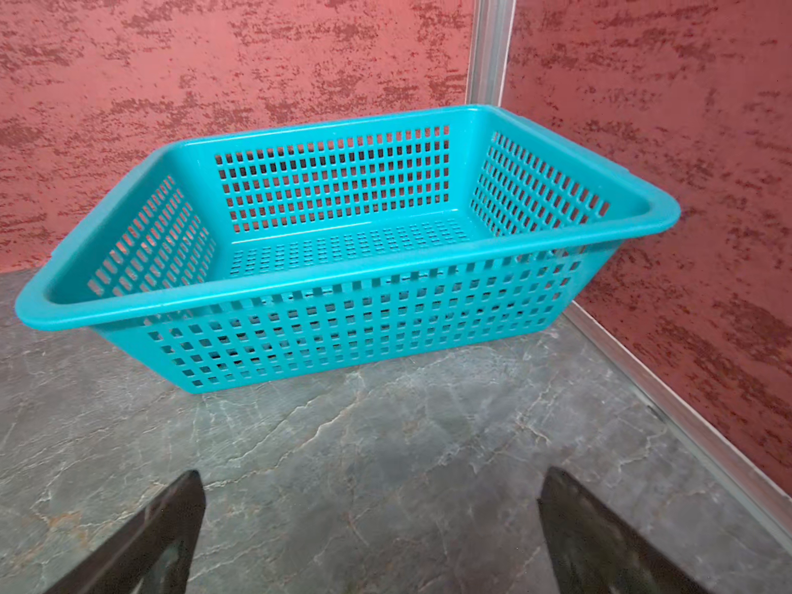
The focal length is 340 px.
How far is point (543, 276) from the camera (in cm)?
20.4
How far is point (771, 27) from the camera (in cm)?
18.7
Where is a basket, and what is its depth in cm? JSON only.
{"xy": [306, 285], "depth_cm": 15.9}
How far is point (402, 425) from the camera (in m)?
0.218
